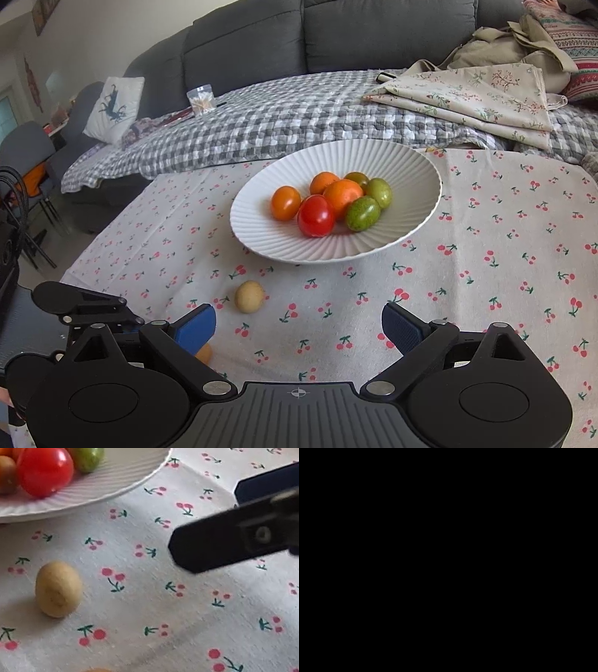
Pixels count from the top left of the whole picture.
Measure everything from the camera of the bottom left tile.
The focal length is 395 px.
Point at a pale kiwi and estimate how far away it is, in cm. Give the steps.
Location: (58, 589)
Endpoints: (58, 560), (58, 619)
Size in pixels = 619 - 560 = 59 px
Actual size: about 2.9 cm
Distance = focal length * actual size / size in pixels = 395 * 2.9 / 59 = 19.4 cm
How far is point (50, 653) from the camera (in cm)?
18.9
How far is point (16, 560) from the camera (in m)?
0.228
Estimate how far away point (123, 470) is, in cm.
25.2
